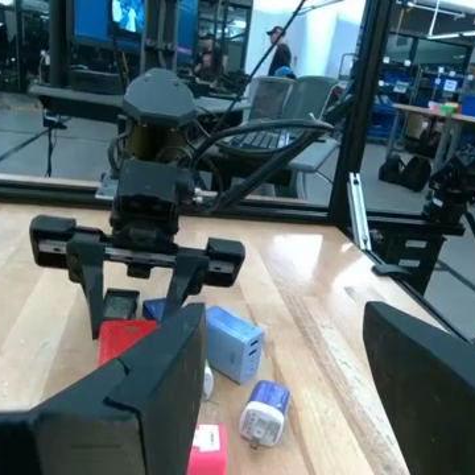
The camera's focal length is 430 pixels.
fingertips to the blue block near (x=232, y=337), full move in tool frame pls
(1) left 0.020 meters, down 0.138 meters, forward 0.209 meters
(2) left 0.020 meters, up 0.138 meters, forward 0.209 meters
1
